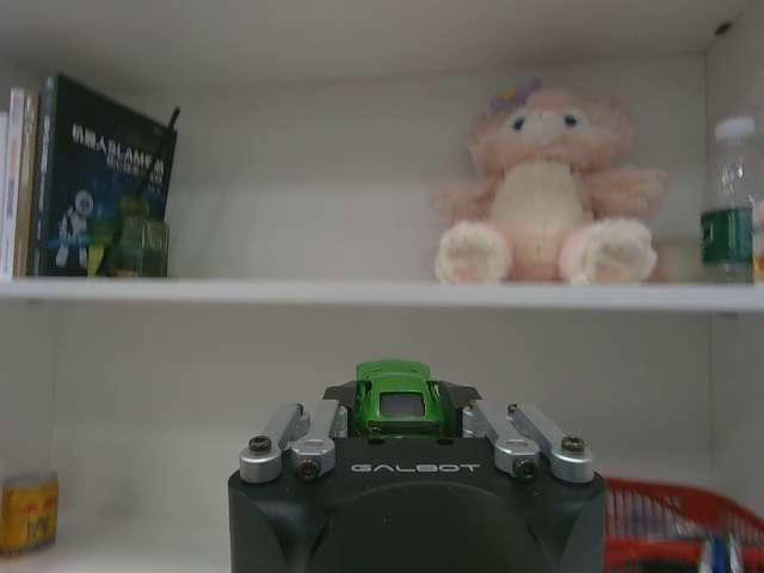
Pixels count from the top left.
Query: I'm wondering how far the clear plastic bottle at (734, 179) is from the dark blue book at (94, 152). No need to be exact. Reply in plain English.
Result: The clear plastic bottle at (734, 179) lies at a distance from the dark blue book at (94, 152) of about 75 centimeters.
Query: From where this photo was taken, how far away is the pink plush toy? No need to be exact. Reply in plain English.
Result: Relative to the camera, the pink plush toy sits at a depth of 50 centimeters.
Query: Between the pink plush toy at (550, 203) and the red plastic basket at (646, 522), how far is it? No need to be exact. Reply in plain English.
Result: In the real scene, the red plastic basket at (646, 522) and the pink plush toy at (550, 203) are separated by 41 centimeters, point to point.
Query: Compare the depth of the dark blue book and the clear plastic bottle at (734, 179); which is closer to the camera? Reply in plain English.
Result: Of the clear plastic bottle at (734, 179) and the dark blue book, the one nearer the lens is the clear plastic bottle.
